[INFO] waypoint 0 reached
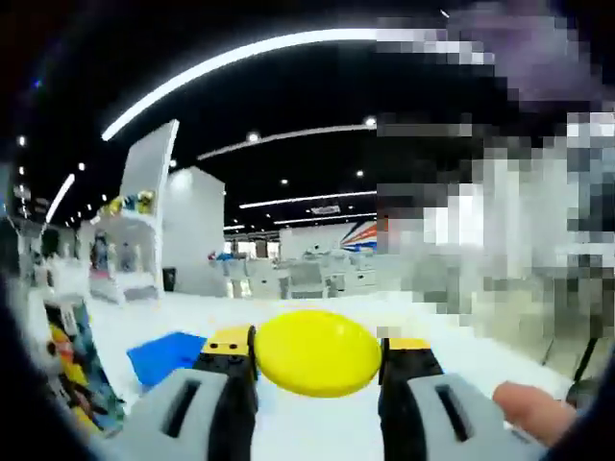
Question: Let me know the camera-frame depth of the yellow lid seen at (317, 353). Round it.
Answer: ~8 cm

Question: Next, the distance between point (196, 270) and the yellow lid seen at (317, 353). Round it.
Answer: ~313 cm

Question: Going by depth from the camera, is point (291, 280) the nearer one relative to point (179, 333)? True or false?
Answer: false

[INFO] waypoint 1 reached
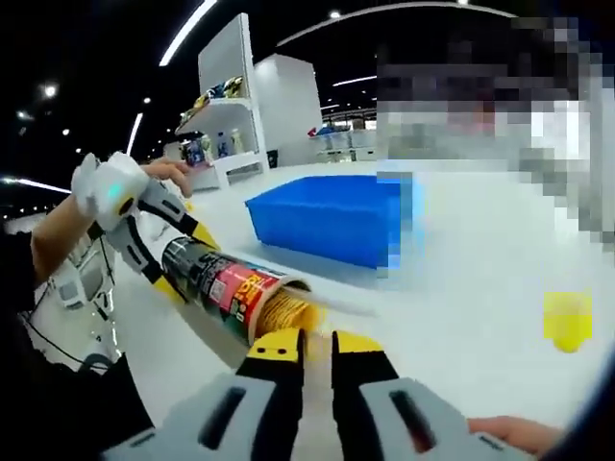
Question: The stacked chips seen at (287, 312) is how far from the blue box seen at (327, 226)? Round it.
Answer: ~13 cm

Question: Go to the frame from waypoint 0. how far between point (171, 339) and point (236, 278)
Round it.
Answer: ~249 cm

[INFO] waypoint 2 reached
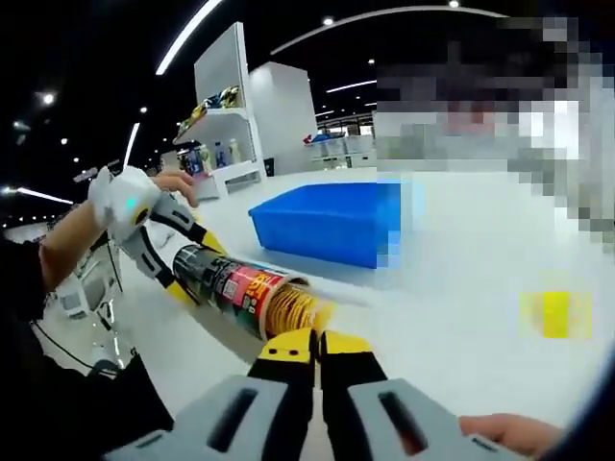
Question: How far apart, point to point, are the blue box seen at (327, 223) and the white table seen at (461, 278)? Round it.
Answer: ~18 cm

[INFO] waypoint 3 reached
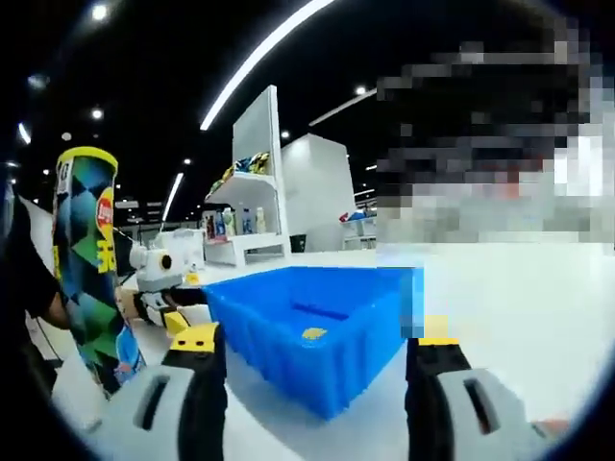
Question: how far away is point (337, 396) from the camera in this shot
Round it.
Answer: ~9 cm

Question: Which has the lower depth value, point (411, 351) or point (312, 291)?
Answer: point (411, 351)

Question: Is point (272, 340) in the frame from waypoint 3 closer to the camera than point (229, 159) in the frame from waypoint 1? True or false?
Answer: true

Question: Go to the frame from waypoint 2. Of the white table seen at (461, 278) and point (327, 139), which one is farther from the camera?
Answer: point (327, 139)

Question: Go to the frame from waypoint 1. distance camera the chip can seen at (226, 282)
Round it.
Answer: ~14 cm

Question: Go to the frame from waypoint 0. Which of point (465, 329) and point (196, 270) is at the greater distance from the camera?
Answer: point (196, 270)

